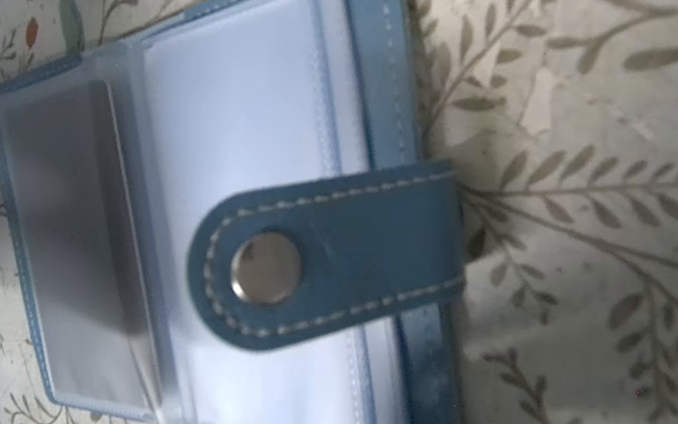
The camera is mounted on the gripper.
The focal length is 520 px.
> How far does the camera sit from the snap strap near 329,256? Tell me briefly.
The snap strap near 329,256 sits 0.076 m from the camera.
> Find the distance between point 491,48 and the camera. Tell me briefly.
The distance from the camera to point 491,48 is 0.090 m.
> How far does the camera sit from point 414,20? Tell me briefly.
The distance between the lens and point 414,20 is 0.098 m.
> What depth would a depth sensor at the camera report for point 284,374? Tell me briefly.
Point 284,374 lies at roughly 0.119 m from the camera.
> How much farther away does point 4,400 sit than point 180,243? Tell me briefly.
The camera's distance to point 4,400 is greater than its distance to point 180,243 by 0.094 m.
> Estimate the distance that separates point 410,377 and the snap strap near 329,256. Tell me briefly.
The estimated distance from the snap strap near 329,256 to point 410,377 is 0.038 m.
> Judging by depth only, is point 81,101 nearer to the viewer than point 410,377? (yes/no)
no
